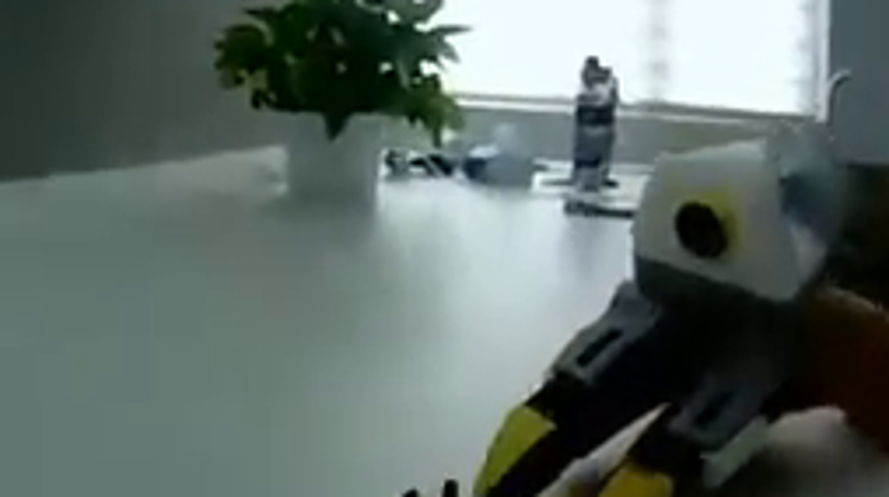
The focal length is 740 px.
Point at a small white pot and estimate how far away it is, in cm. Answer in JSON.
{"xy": [330, 169], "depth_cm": 103.6}
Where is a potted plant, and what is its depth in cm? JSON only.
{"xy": [348, 57], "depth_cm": 101.8}
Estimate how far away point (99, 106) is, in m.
2.801
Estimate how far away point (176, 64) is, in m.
2.682
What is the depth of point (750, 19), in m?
2.198
